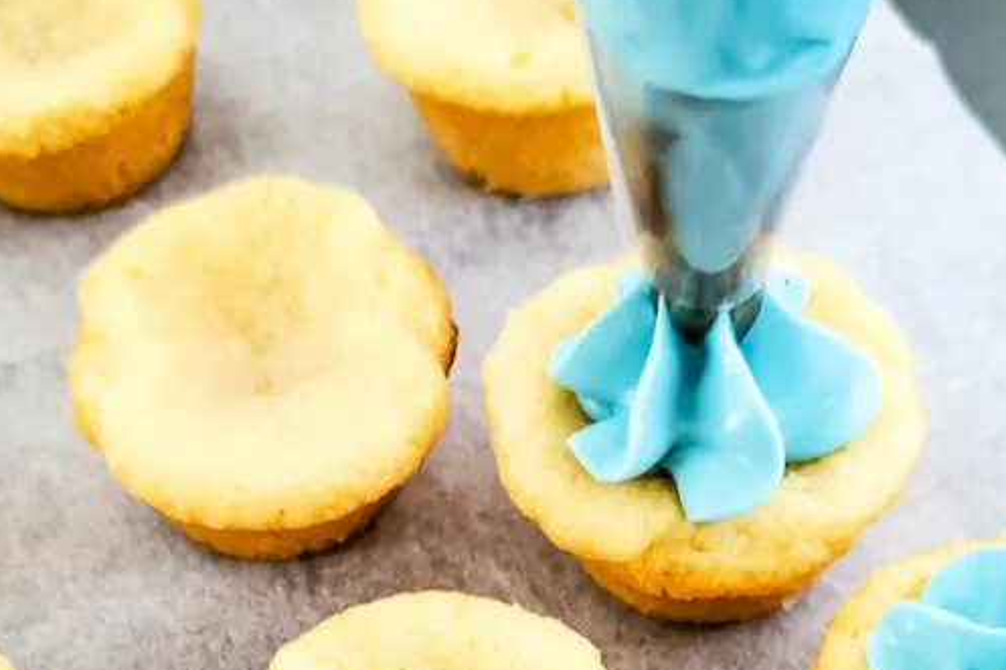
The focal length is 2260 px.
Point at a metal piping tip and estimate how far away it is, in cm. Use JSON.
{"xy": [707, 183], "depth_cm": 21.3}
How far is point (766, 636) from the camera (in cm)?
27.1
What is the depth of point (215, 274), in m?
0.28
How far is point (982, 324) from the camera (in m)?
0.29
